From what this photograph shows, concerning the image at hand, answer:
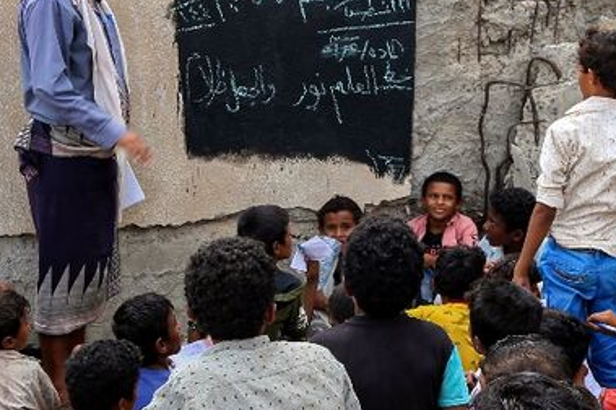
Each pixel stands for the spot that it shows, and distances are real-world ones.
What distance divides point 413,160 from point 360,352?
2682 millimetres

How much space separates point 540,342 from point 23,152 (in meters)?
2.42

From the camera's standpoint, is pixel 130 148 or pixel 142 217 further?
pixel 142 217

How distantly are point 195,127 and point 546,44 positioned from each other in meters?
1.84

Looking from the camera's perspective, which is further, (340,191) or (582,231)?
(340,191)

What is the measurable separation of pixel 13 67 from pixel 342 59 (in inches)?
60.0

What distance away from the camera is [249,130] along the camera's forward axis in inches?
225

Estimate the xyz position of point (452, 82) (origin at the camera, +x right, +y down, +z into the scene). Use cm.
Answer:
(71, -60, 591)

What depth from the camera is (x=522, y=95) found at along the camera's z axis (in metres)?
6.00

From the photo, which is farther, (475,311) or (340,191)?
(340,191)

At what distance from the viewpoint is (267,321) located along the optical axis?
10.4 ft

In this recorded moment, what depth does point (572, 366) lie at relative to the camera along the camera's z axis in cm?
376

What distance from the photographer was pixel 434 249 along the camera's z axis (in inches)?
213

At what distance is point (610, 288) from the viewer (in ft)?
15.0

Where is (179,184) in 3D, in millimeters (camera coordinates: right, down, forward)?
(-606, -96, 5679)

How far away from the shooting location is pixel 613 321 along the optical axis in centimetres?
441

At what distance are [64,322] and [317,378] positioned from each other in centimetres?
221

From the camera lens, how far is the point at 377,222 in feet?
11.5

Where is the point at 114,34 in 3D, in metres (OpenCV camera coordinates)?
(-0.79, -0.69, 4.93)

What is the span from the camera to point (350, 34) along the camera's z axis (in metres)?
5.75

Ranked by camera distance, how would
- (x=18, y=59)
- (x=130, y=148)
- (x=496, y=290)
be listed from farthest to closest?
(x=18, y=59)
(x=130, y=148)
(x=496, y=290)

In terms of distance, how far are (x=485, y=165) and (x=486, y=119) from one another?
0.23m

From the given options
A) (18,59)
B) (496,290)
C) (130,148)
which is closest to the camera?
(496,290)
